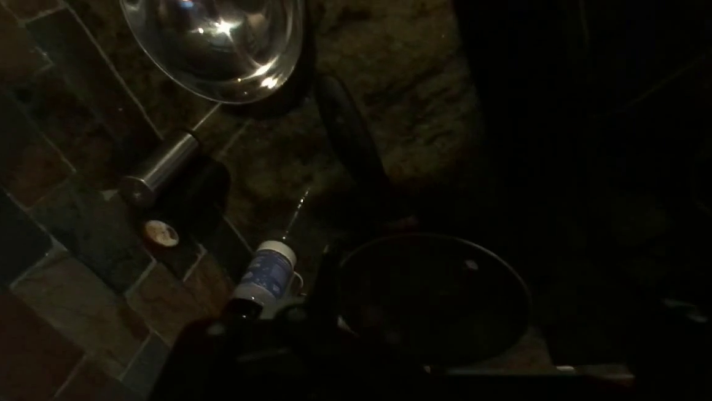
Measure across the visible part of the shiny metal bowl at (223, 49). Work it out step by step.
Real size ~ 11.1 cm
Edge pixels: (145, 52), (300, 52)
Size in the image = 300 - 145 = 155 px
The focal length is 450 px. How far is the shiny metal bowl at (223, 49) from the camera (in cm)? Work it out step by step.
Distance = focal length * real size / size in the image = 450 * 11.1 / 155 = 32.2 cm
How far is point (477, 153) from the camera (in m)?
0.38
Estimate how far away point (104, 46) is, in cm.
37.5
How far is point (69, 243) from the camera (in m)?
0.32
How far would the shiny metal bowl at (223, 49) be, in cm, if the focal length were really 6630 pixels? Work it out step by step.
Distance = focal length * real size / size in the image = 6630 * 11.1 / 155 = 474.8 cm
